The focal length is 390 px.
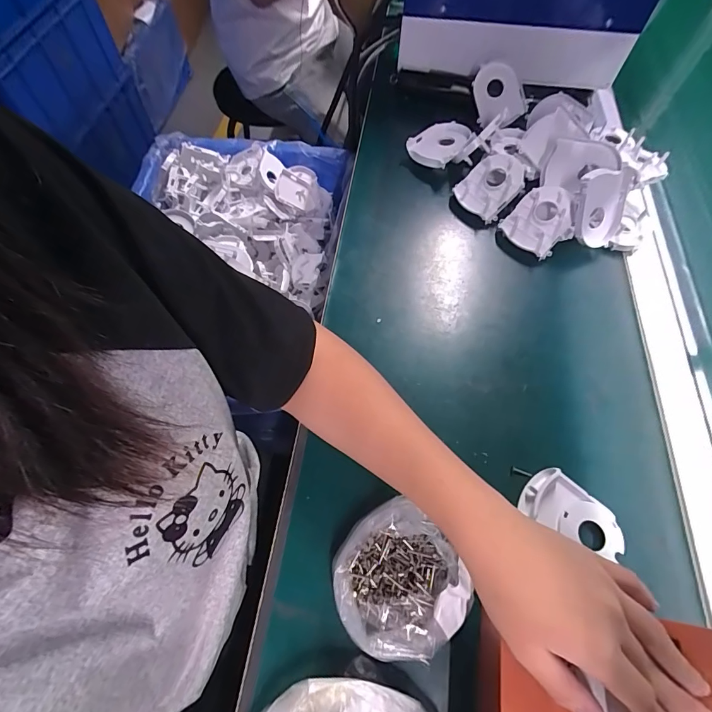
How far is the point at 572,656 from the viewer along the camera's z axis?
207 millimetres

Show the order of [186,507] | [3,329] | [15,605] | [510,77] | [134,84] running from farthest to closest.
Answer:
[134,84]
[510,77]
[186,507]
[15,605]
[3,329]

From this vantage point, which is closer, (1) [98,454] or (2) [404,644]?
(1) [98,454]

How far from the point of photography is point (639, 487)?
0.354 metres

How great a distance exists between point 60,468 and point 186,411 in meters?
0.072

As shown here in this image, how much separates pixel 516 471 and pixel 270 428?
415 millimetres

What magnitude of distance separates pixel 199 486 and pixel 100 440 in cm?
7.3

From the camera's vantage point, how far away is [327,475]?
1.151 ft

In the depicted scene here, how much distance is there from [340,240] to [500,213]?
202 mm

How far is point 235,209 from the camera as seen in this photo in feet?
2.301

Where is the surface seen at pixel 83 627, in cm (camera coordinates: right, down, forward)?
(-15.1, 15.1, 21.7)

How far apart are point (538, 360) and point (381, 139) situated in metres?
0.400

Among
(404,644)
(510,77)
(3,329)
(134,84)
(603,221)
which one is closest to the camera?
(3,329)

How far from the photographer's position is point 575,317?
433 mm

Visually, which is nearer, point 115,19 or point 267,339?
point 267,339

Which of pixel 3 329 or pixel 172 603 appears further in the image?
pixel 172 603

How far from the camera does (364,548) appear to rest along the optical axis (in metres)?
0.311

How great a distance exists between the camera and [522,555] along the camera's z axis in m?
0.231

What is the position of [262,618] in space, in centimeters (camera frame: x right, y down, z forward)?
(-7.4, 20.6, 30.7)

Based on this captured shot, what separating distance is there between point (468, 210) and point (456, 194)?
0.031m

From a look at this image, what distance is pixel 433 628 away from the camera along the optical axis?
0.283m

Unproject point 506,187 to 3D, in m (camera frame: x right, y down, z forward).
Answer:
(0.183, -0.206, 0.475)

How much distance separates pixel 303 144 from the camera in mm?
756
